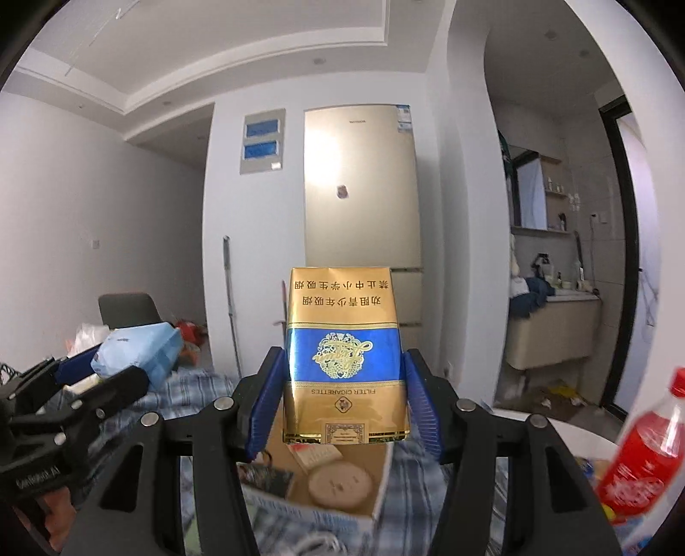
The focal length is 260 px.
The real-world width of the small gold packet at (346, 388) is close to 1.9 inches.
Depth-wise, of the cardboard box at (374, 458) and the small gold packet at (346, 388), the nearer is the small gold packet.
